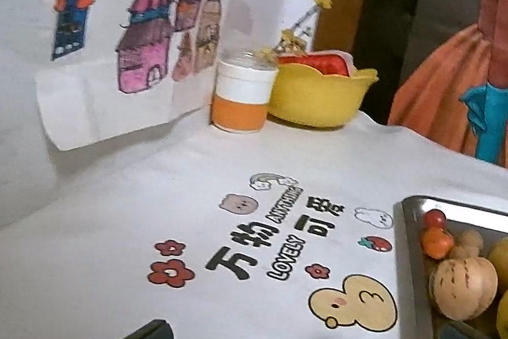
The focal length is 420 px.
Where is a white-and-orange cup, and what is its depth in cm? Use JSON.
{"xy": [244, 98], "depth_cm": 53.6}
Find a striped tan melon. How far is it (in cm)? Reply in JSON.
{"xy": [463, 289], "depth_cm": 25.8}
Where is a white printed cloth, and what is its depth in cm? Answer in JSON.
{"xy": [191, 238], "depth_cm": 30.7}
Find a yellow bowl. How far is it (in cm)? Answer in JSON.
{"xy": [320, 98], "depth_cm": 59.7}
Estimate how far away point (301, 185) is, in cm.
44.3
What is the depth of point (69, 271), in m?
0.237
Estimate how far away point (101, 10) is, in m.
0.283
